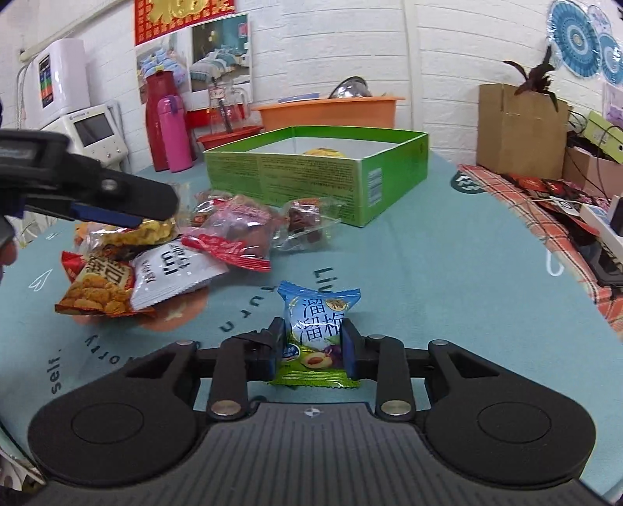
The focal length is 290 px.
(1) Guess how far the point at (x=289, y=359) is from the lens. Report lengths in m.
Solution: 0.124 m or so.
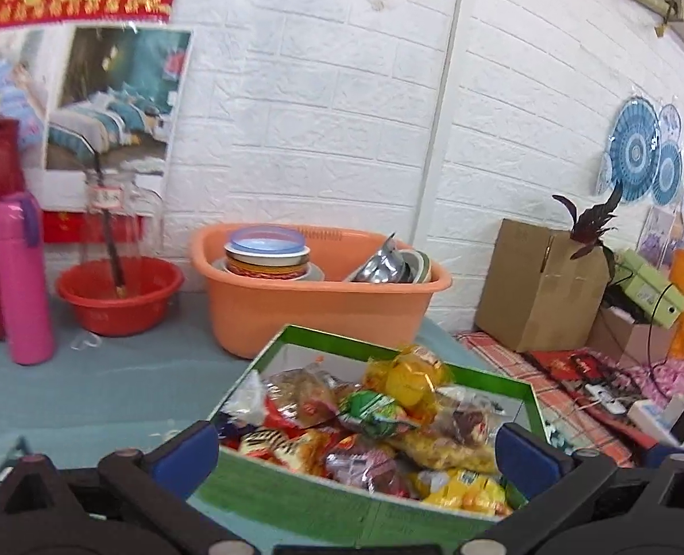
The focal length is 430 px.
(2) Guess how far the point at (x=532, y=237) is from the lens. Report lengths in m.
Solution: 0.779 m or so.
